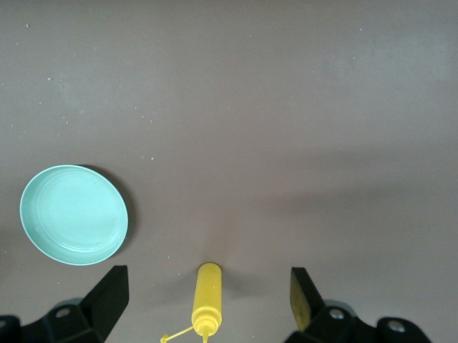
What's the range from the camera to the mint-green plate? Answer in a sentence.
Measured from the camera, the mint-green plate is 53.2 cm away.

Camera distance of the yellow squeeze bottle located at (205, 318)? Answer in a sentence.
Relative to the camera, the yellow squeeze bottle located at (205, 318) sits at a depth of 40.7 cm.

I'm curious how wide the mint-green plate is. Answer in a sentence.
From the image, the width of the mint-green plate is estimated at 19.8 cm.

